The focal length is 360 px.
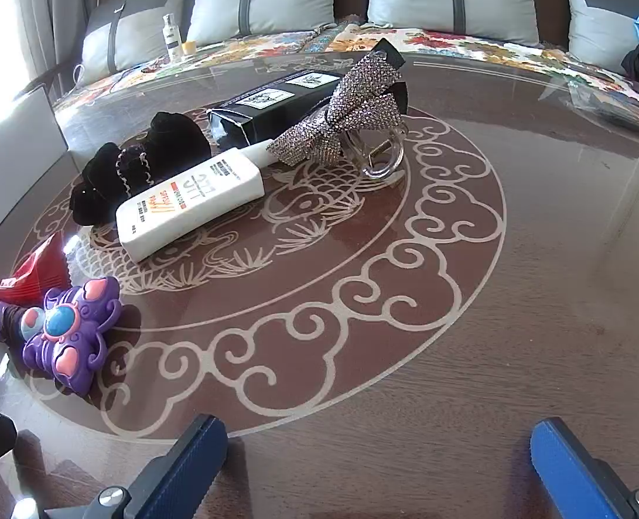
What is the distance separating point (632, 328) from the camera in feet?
0.377

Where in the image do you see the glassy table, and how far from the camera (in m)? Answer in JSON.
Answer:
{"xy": [576, 276], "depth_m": 0.140}

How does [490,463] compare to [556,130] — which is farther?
[556,130]

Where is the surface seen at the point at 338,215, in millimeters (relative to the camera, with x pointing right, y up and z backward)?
(9, 23, -186)

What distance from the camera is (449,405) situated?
10.9 centimetres

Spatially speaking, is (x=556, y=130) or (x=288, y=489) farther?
(x=556, y=130)

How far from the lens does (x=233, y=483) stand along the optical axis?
0.099m

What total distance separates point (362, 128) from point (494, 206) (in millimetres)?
82

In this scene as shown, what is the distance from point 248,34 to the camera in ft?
3.460

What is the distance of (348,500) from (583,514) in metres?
0.069

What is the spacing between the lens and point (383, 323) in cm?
13.6

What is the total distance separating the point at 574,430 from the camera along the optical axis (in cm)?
9.2

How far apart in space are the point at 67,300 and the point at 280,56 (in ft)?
1.552

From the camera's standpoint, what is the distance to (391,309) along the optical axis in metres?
0.140

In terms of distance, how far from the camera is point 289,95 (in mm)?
235

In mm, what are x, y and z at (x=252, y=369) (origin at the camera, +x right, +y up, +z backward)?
(-26, -40, -129)

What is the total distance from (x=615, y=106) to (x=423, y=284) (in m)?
0.386

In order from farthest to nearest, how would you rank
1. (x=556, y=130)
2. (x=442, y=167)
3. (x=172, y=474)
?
(x=556, y=130) → (x=442, y=167) → (x=172, y=474)
